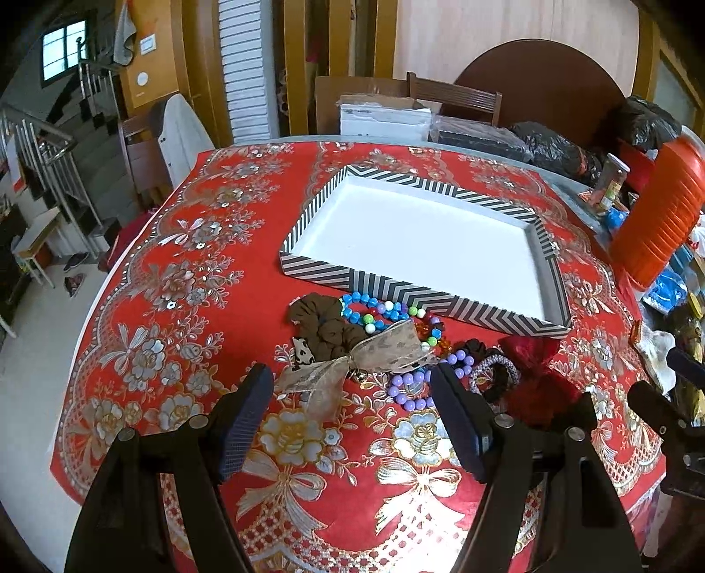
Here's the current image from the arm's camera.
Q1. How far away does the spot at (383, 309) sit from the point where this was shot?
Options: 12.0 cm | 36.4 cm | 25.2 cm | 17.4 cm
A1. 25.2 cm

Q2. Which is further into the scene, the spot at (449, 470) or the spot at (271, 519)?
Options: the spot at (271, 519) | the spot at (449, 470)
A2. the spot at (449, 470)

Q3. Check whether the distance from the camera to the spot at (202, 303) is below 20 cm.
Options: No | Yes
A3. No

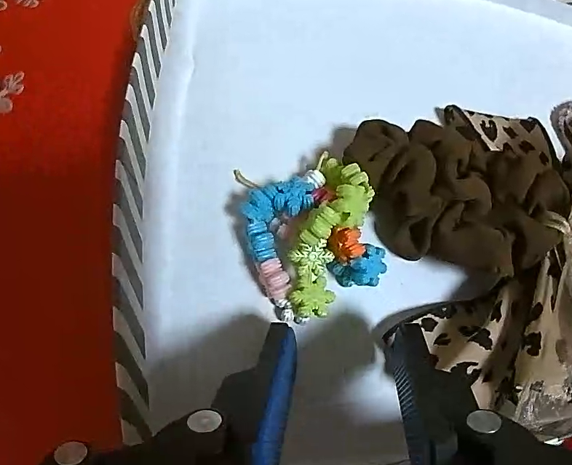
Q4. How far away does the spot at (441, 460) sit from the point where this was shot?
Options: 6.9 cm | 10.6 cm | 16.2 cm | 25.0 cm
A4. 6.9 cm

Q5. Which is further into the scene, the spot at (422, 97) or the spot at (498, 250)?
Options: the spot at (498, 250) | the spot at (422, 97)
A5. the spot at (422, 97)

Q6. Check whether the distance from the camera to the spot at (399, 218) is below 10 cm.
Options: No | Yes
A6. No

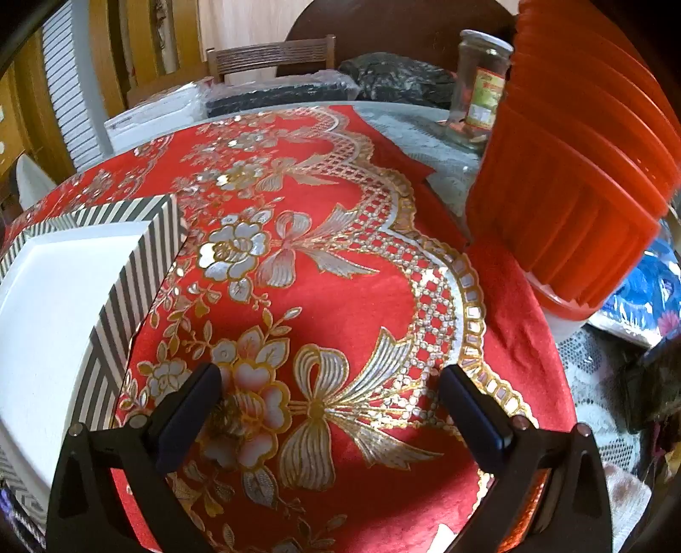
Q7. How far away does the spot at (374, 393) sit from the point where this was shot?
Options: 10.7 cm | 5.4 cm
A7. 10.7 cm

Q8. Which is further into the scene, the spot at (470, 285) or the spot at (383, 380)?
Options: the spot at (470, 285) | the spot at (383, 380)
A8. the spot at (470, 285)

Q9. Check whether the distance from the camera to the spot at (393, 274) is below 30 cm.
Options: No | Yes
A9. Yes

